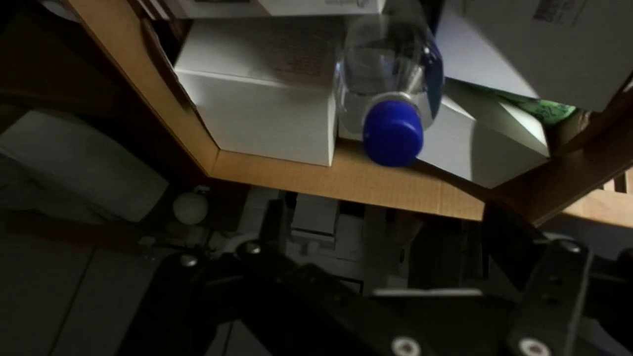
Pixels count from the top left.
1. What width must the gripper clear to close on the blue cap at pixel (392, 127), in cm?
2.9 cm
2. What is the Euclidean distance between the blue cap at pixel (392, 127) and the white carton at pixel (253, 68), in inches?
7.3 in
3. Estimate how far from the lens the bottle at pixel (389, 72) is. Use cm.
20.4 cm
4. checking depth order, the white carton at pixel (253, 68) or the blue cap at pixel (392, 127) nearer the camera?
The blue cap
